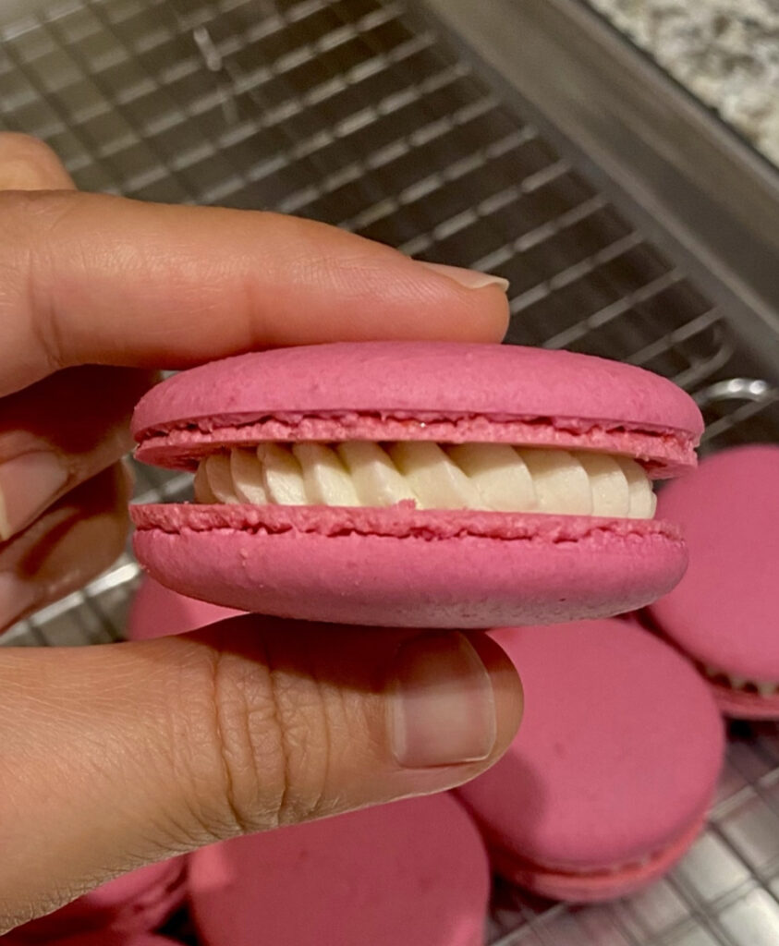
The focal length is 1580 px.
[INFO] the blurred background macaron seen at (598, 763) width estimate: 0.046 meters
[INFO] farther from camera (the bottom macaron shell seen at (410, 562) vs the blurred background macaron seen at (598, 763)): the blurred background macaron
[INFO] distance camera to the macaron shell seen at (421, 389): 0.152 meters
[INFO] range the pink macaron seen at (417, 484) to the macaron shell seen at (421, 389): 0.013 meters
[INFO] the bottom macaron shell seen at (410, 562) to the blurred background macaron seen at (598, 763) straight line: 0.118 meters
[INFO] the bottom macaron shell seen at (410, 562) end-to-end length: 0.053 meters
